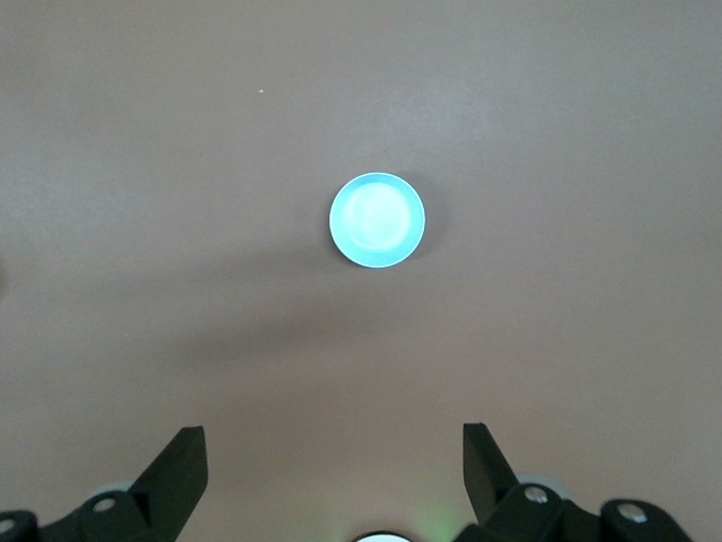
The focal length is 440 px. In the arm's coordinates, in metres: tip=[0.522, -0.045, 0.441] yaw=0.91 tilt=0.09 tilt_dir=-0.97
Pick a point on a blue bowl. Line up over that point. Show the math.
Blue bowl: at (377, 220)
Where the gripper would land: (361, 252)
Error right in the picture ≈ 0.022 m
Error up in the picture ≈ 0.042 m
Picture right, in the arm's axes = (cos(yaw), sin(yaw)) = (cos(0.91), sin(0.91)) = (0.614, 0.790)
Picture up, in the arm's axes = (-sin(yaw), cos(yaw)) = (-0.790, 0.614)
Move = error right × picture right + error up × picture up = 0.022 × (0.614, 0.790) + 0.042 × (-0.790, 0.614) = (-0.020, 0.043) m
Goal = tip + move = (0.522, -0.045) + (-0.020, 0.043) = (0.502, -0.002) m
Distance to move = √((-0.020)² + 0.043²) = 0.047 m
Lined up already (within 0.02 m)? 0.047 ≥ 0.02, so no
